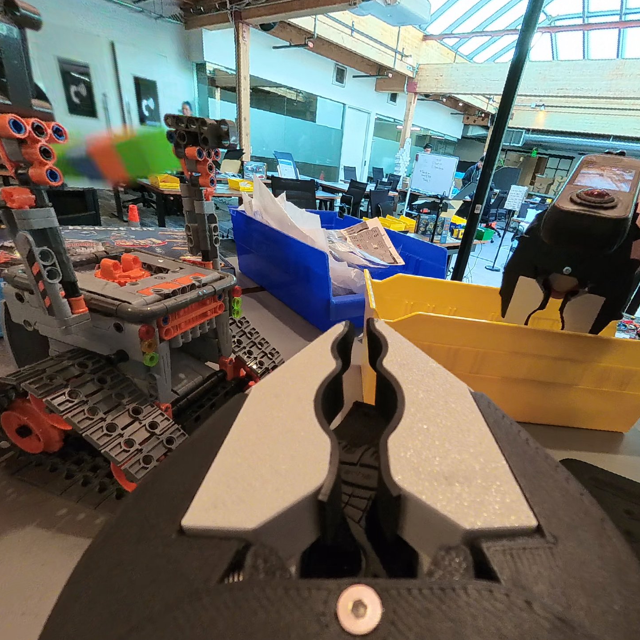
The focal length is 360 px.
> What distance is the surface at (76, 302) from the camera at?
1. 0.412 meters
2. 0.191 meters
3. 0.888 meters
2
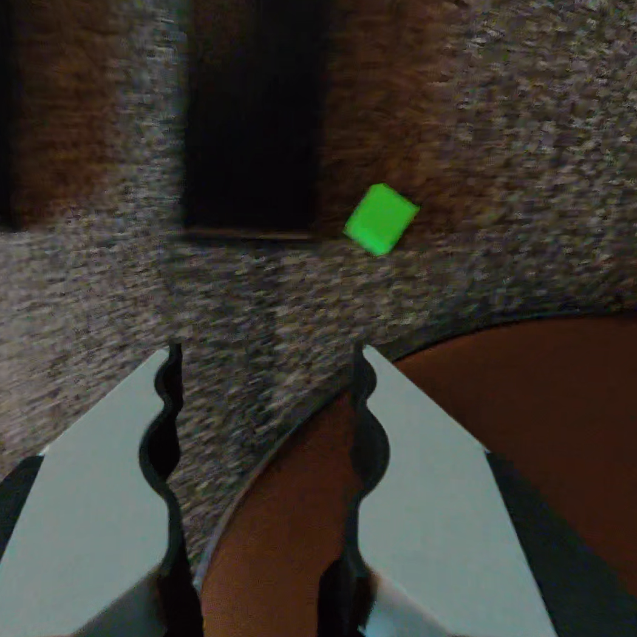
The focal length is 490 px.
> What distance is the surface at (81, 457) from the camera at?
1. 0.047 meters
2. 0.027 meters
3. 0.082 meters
3
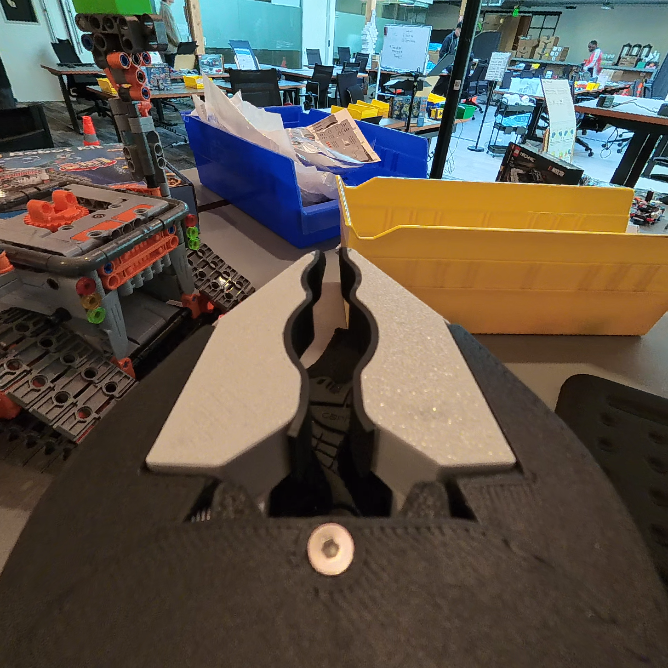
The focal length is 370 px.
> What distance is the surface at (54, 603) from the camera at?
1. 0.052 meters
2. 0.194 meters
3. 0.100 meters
1
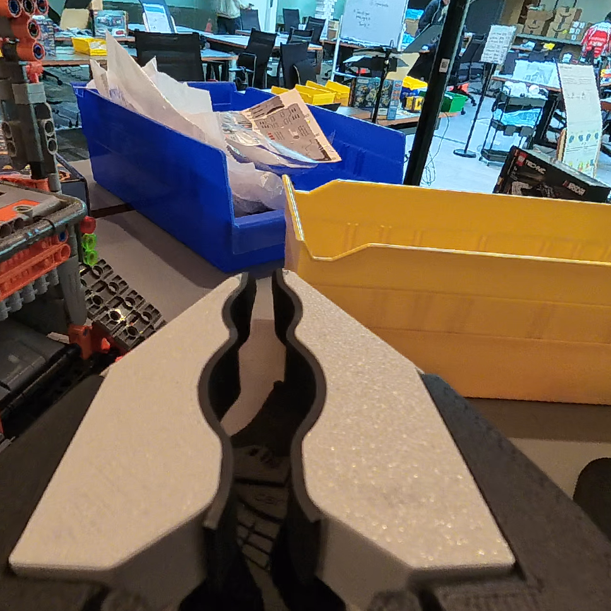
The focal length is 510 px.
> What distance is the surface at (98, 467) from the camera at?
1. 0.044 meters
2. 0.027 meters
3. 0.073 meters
3
